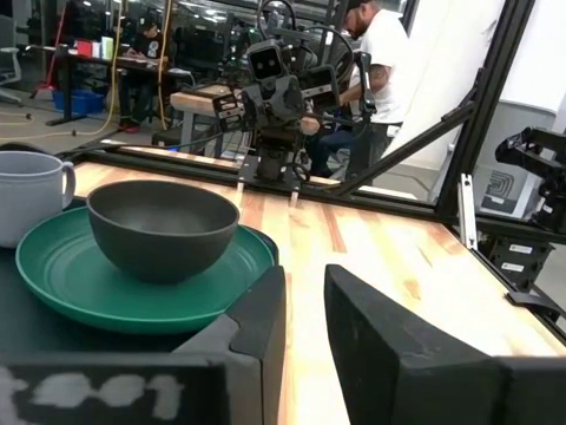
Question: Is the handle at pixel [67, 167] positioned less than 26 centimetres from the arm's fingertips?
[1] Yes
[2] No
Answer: 2

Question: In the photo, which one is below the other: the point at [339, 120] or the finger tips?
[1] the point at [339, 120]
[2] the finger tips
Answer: 2

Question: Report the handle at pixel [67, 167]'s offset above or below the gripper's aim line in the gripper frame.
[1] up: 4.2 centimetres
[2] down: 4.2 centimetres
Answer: 2

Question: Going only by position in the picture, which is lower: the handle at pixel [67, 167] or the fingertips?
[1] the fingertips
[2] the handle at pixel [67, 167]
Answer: 1

